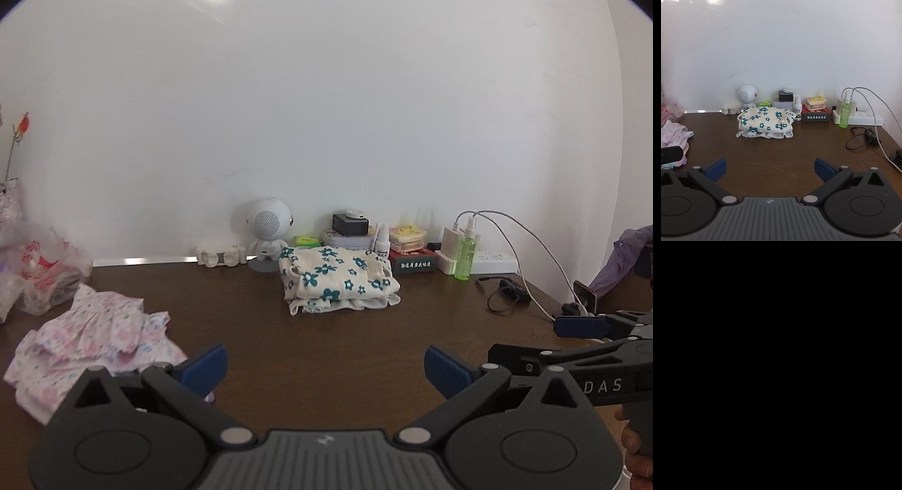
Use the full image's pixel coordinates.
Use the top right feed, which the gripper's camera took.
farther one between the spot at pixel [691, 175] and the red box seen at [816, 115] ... the red box seen at [816, 115]
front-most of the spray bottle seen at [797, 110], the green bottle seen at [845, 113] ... the green bottle
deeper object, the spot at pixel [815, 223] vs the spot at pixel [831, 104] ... the spot at pixel [831, 104]
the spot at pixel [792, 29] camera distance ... 46.1 cm
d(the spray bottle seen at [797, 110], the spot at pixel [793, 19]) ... 36.9 cm
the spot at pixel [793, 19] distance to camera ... 44.0 cm
